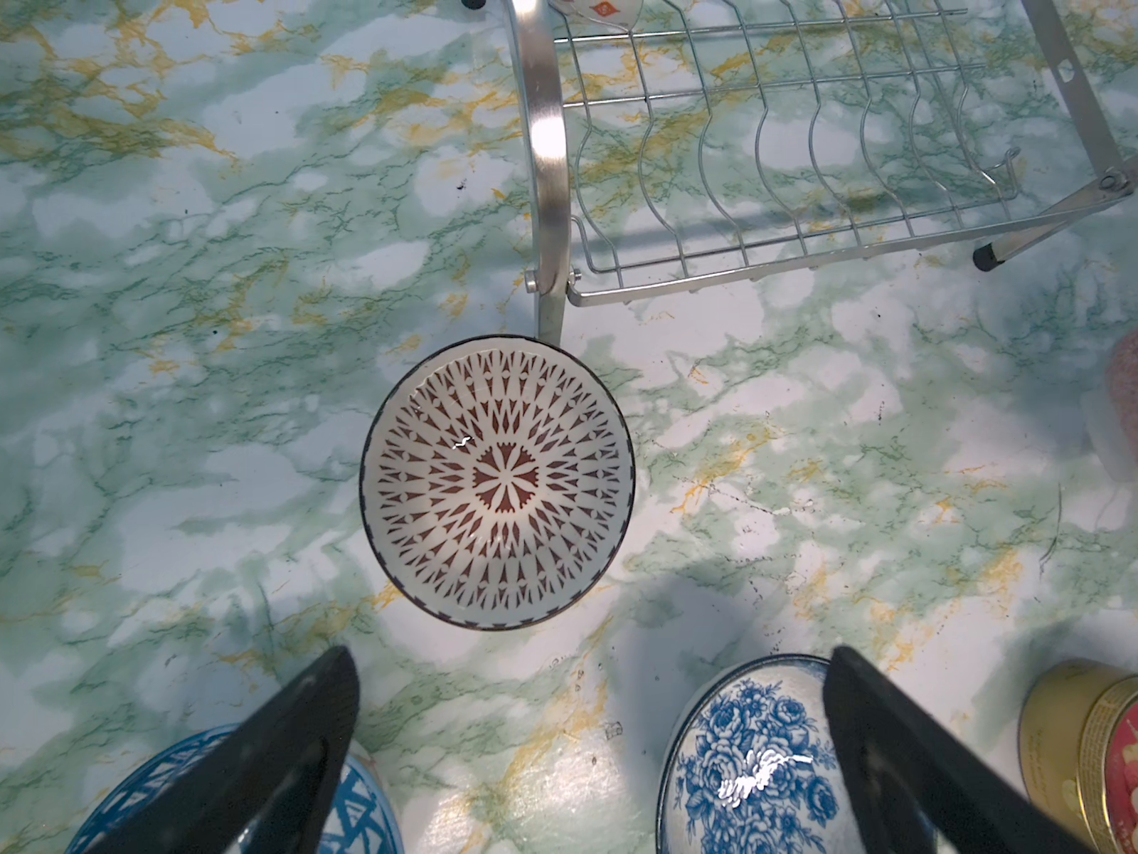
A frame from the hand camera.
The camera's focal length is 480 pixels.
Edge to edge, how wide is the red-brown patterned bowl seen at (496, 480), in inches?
About 4.6 inches, judging by the image.
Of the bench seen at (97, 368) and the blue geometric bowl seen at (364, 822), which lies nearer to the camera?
The blue geometric bowl is in front.
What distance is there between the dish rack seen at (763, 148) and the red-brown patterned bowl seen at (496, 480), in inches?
About 10.7 inches, straight-line.
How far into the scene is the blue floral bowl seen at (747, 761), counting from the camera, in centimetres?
Estimated at 24.0 centimetres.
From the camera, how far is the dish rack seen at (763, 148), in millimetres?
About 326 millimetres.
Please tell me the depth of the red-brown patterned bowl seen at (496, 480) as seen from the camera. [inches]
Estimated at 9.7 inches.
